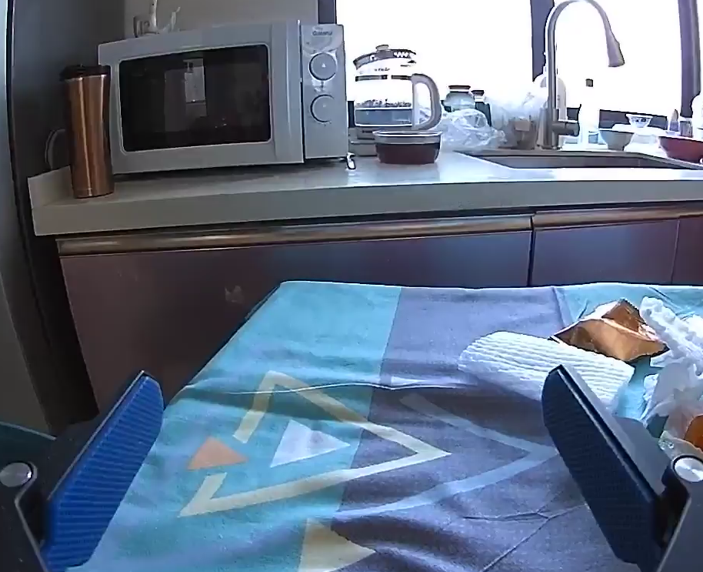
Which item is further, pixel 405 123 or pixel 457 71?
pixel 457 71

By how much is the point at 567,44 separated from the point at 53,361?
1.44 meters

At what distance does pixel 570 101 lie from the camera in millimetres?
1197

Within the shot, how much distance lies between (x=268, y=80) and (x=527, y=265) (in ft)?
1.70

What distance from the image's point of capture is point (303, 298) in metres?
0.48

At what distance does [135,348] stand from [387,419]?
520 mm

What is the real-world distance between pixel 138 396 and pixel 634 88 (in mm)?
1778

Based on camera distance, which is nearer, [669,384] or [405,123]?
[669,384]

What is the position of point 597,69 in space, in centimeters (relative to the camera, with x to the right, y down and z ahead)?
(73.9, -62.7, 117.0)

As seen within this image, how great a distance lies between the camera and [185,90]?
0.73 m

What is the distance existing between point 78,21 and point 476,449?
956mm

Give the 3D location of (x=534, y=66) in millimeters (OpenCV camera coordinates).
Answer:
(568, -661, 1266)

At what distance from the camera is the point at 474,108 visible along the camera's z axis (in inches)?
44.21

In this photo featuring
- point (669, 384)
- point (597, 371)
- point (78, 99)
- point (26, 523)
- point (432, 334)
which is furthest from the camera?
point (78, 99)

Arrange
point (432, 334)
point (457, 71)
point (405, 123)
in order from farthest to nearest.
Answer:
point (457, 71) → point (405, 123) → point (432, 334)

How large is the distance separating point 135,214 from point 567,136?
112.7cm

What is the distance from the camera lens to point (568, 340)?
36.2cm

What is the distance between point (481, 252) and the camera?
0.69 m

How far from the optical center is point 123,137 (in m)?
0.75

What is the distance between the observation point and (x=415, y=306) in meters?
0.45

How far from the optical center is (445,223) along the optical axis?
2.197 ft

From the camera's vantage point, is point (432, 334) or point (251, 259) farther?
point (251, 259)

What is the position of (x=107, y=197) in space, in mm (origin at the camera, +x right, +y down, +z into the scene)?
(-371, -127, 642)
